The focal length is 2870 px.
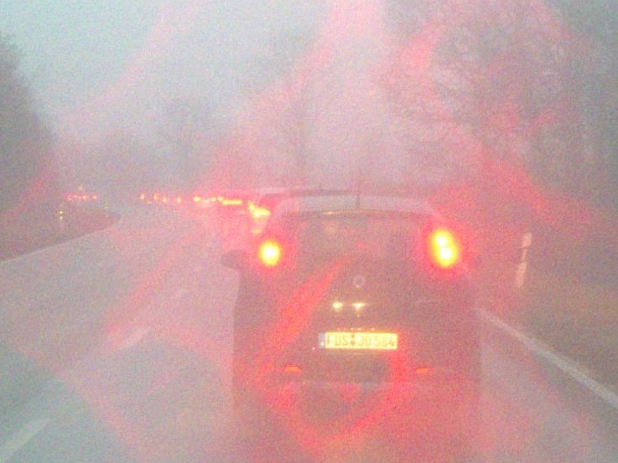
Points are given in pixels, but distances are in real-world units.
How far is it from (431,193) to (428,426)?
4.81 feet

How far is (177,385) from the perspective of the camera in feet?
59.8

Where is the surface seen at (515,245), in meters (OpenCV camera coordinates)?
(1.31, 0.09, 18.24)

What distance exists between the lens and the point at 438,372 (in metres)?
18.2

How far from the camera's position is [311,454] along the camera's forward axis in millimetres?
18229

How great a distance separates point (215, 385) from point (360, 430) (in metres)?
0.95

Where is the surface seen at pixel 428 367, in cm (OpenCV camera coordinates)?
(75, 86, 1819)

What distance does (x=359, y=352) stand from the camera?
1818 centimetres

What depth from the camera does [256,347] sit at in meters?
18.3

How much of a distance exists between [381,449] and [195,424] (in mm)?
1183

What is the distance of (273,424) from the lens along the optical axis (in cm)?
1816

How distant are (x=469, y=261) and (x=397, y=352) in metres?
0.73

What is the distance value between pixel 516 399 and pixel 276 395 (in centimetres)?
152

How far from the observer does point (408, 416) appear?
18.2 meters

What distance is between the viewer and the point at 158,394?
1815cm

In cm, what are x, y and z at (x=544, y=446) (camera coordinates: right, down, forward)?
(150, 136, 1825)

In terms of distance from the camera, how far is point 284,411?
18.2 metres

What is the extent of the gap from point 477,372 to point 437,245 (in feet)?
2.76
